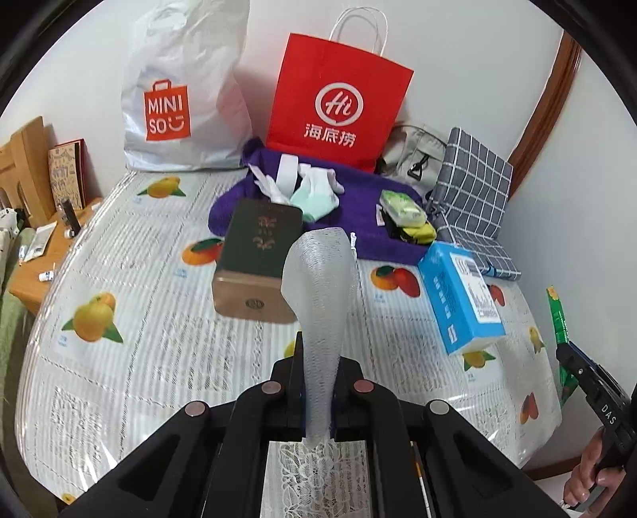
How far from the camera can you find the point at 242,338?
0.751ft

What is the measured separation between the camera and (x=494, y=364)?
28.6 cm

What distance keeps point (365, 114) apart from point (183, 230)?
0.362 metres

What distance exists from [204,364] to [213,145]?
33.4 centimetres

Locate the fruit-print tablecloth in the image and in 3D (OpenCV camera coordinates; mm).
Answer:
(139, 319), at (-181, 44, 204)

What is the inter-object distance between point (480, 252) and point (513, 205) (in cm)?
37.2

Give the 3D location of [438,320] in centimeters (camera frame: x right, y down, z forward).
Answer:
(17.2, 6.0, 30.5)

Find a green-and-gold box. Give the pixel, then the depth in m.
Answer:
(258, 258), 0.214 m

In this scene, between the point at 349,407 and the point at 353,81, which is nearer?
the point at 349,407

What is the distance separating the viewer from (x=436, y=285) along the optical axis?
12.49 inches

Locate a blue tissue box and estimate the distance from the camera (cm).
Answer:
[458, 295], 27.1 cm

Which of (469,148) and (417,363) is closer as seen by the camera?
(417,363)

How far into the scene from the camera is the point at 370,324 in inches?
10.98

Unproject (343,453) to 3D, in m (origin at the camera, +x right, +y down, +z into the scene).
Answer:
(0.027, 0.161, 0.180)

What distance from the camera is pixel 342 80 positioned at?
0.315 metres

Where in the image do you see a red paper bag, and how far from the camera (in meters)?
(337, 103), 0.349 meters

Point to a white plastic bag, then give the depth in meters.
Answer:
(178, 99), 0.240 meters

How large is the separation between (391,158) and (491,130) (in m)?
0.377

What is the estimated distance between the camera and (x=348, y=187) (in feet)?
1.479

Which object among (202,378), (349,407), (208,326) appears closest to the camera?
(349,407)

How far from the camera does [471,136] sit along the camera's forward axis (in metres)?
0.367

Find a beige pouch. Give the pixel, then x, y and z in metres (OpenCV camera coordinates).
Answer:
(414, 155), at (0.214, -0.258, 0.447)

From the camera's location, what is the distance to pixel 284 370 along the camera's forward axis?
0.088m
